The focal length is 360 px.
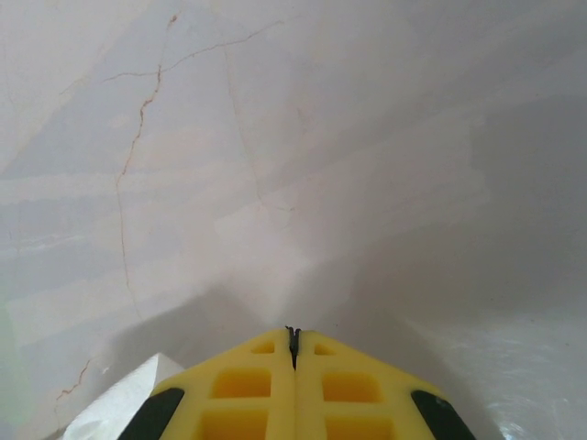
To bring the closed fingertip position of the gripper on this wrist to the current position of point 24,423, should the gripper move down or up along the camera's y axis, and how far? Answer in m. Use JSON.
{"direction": "down", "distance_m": 0.116}

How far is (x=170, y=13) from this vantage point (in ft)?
0.423

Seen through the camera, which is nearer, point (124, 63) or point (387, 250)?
point (387, 250)

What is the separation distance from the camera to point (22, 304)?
0.766 feet

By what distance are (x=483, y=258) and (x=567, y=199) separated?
0.071ft

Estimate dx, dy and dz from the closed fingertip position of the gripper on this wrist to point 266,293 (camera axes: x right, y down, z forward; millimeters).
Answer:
(-10, -8, 32)

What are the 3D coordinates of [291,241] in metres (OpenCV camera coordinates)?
(0.000, 0.007, 0.118)

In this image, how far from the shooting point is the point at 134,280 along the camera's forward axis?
0.165m

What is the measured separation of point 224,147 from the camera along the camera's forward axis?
0.126 meters

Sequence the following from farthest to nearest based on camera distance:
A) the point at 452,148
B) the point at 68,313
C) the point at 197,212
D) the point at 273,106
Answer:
the point at 68,313
the point at 197,212
the point at 273,106
the point at 452,148

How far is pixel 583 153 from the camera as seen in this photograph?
0.076 m

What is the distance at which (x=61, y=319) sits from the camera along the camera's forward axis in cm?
20.9

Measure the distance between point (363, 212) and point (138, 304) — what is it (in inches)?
4.68

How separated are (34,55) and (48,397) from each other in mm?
210

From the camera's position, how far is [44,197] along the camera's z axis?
0.645 feet

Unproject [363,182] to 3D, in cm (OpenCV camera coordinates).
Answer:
(2.0, -1.1, 10.2)

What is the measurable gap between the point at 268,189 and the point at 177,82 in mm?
55

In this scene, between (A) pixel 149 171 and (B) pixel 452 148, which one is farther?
(A) pixel 149 171

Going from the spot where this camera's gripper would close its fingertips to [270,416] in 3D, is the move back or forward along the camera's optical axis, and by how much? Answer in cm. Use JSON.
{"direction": "back", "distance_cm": 3.8}

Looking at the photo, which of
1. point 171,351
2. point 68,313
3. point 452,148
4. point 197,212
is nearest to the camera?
point 452,148

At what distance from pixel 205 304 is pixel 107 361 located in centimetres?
8.9

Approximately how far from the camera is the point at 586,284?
0.079 metres

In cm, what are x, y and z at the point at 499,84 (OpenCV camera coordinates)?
(4.8, -3.1, 8.2)

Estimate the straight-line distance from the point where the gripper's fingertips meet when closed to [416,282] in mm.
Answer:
37

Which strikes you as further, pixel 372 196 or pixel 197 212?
pixel 197 212

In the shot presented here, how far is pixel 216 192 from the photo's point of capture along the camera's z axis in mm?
131

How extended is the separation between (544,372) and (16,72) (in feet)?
0.856
